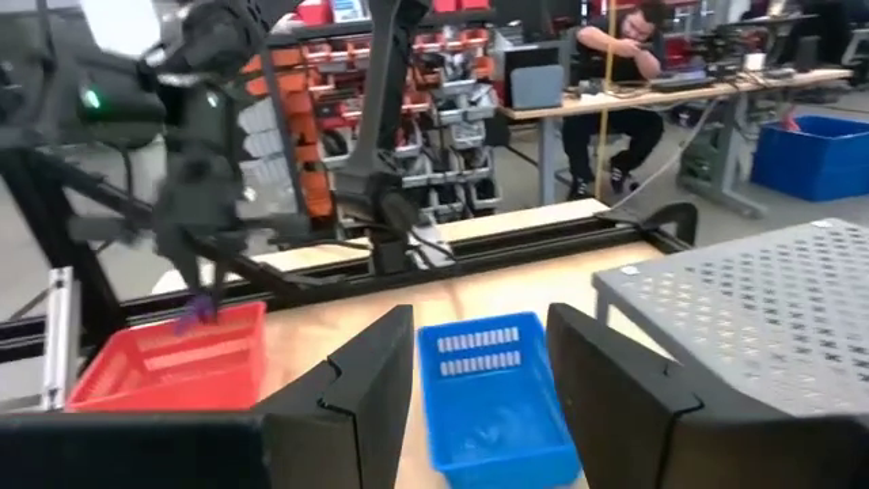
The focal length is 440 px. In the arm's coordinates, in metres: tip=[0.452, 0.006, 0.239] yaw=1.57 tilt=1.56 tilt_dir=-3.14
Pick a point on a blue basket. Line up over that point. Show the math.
Blue basket: at (490, 394)
Going straight down, the gripper lands: below the picture
Gap right in the picture ~ 0.009 m
Gap up in the picture ~ 0.229 m
Picture right, in the arm's axes = (cos(yaw), sin(yaw)) = (cos(1.57), sin(1.57)) = (0.001, 1.000)
Picture up, in the arm's axes = (-sin(yaw), cos(yaw)) = (-1.000, 0.001)
Move = gap right * picture right + gap up * picture up = 0.009 * (0.001, 1.000) + 0.229 * (-1.000, 0.001) = (-0.229, 0.009) m
New position = tip + move = (0.452, 0.006) + (-0.229, 0.009) = (0.223, 0.015) m
Distance to move = sqrt((-0.229)**2 + 0.009**2) = 0.229 m
Lined up already (within 0.02 m)? 0.229 >= 0.02, so no
